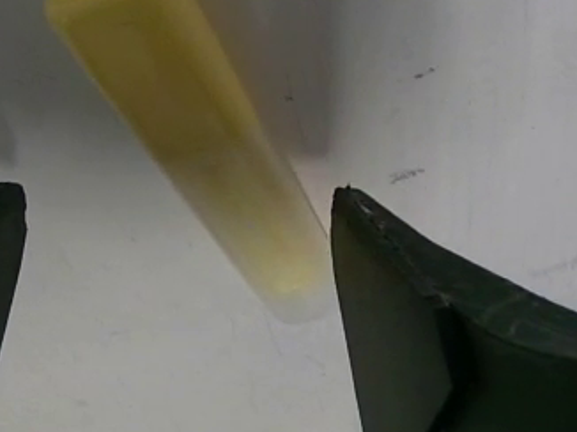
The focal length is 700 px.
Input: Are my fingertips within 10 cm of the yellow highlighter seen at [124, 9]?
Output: Yes
